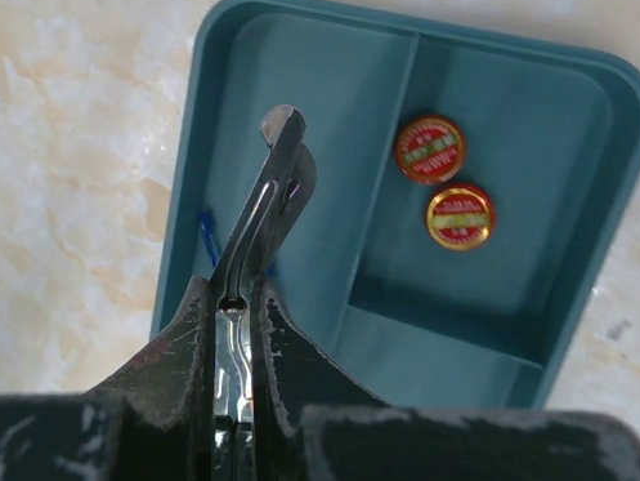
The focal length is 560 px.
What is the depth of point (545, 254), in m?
0.212
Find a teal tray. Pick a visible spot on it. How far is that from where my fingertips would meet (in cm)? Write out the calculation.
Where the fingertips would meet: pixel (239, 288), depth ≈ 14.9 cm
Teal tray: pixel (444, 324), depth ≈ 22.1 cm
Ahead = object depth - fingertip depth = 22.1 - 14.9 = 7.2 cm
Right of the fingertips ≈ 8.0 cm
Down from the fingertips ≈ 2.4 cm
Total distance = √(ahead² + right² + down²) = √(7.2² + 8.0² + 2.4²) = 11.0 cm
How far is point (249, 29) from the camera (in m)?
0.226
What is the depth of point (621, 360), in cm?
21.4
